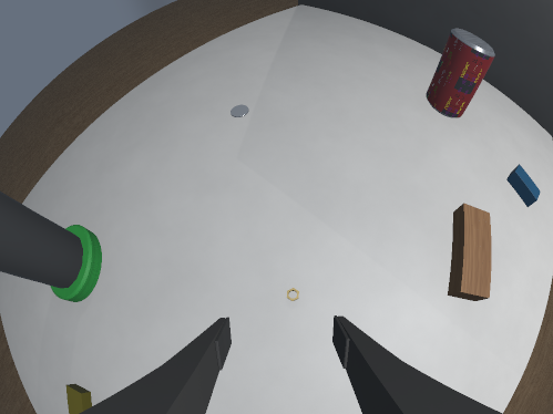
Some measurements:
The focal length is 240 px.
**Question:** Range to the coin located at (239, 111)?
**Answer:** Estimated at 28.9 centimetres.

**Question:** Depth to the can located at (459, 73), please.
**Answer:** Around 20.7 centimetres.

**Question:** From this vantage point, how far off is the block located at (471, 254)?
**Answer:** Close to 16.6 centimetres.

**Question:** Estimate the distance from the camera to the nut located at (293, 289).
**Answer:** Maybe 18.6 centimetres.

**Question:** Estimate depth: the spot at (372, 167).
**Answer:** 23.9 centimetres or so.

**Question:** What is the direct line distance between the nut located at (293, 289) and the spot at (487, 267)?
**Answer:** Straight line: 18.4 centimetres.

